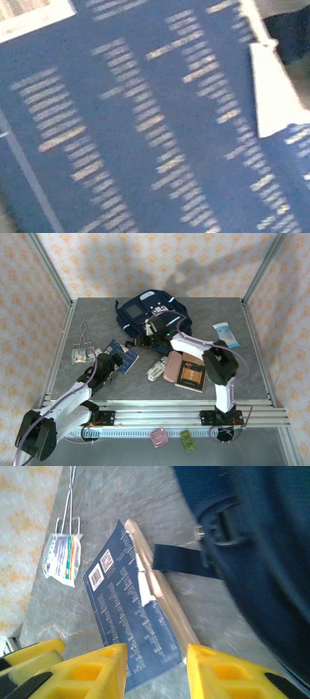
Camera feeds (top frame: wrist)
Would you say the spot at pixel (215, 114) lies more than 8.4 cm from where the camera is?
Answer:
Yes.
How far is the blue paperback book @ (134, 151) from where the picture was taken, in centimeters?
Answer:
That's 16.2 cm.
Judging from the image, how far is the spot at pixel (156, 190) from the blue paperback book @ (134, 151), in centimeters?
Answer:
Best guess: 1.6 cm.
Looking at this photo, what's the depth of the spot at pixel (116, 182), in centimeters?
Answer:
That's 15.7 cm.
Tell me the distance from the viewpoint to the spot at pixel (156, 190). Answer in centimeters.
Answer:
I'd estimate 16.2 cm.
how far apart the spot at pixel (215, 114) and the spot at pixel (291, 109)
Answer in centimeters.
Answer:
~3.5 cm
